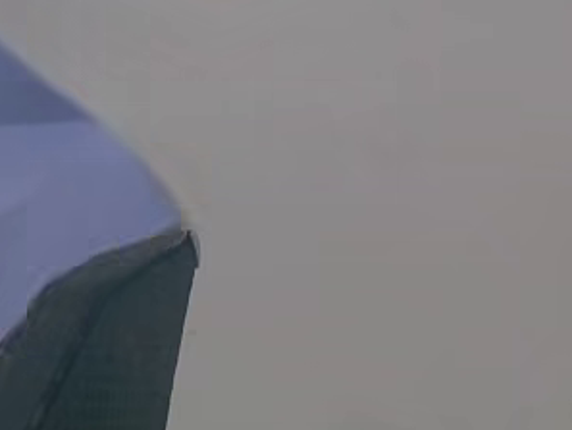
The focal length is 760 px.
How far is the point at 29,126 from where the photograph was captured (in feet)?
0.847

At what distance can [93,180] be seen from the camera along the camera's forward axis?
9.34 inches

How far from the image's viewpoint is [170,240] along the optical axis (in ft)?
0.324

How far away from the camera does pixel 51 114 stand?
10.25 inches

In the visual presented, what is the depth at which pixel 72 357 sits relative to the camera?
6.9 cm

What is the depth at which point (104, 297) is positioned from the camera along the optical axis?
0.076 meters

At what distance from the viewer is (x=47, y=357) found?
0.228ft

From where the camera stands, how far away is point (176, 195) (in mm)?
233

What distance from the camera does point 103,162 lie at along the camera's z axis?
241 millimetres

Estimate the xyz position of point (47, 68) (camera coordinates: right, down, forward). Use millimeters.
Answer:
(-84, -53, 281)
